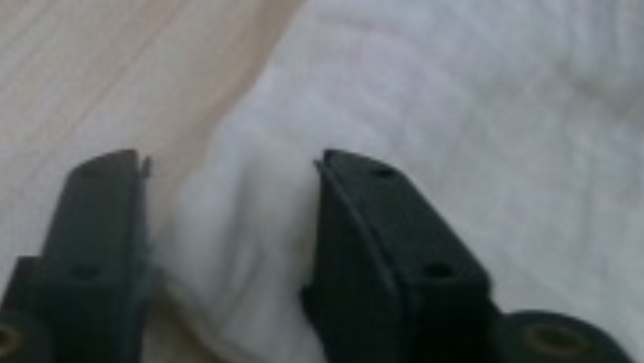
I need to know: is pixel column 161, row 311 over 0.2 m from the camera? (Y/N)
N
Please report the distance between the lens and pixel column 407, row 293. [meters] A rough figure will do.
Around 0.07 m.
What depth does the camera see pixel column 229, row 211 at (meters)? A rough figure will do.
Pixel column 229, row 211 sits about 0.09 m away.
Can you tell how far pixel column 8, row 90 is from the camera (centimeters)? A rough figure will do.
Approximately 11 cm.
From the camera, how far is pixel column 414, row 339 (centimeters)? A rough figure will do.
It's roughly 7 cm from the lens.
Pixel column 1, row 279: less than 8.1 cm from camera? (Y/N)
N
